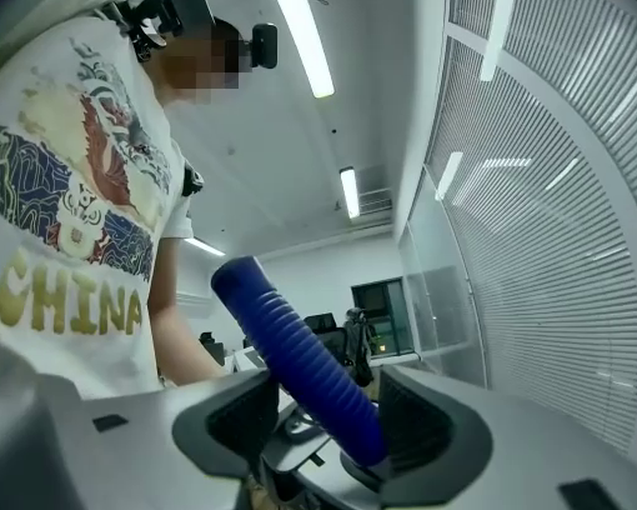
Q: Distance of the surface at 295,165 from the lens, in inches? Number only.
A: 123.3
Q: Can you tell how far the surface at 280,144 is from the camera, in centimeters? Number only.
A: 271.8
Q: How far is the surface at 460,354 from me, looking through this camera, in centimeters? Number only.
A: 149.3
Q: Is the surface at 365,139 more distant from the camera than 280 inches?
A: No
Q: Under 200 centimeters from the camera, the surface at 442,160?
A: Yes
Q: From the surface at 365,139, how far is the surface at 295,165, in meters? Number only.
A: 1.242
